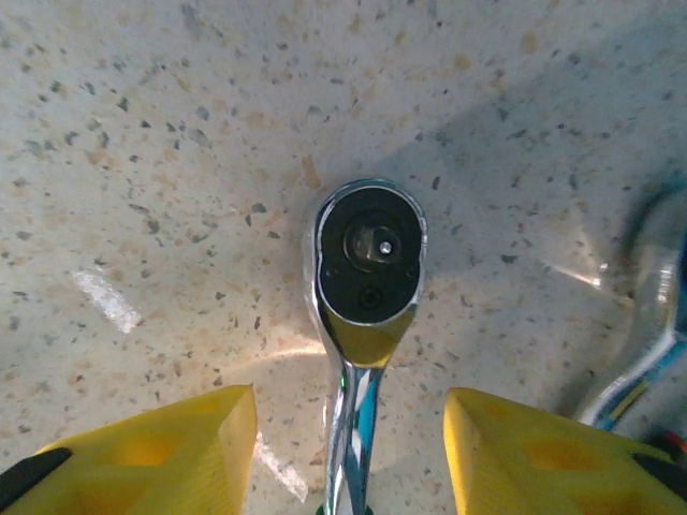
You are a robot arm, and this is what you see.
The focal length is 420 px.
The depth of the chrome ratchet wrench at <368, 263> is 3 inches.
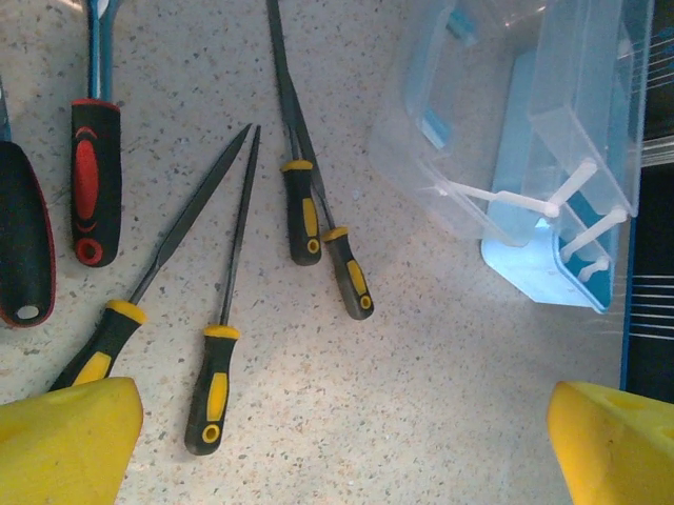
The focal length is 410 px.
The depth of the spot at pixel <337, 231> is 10 inches.
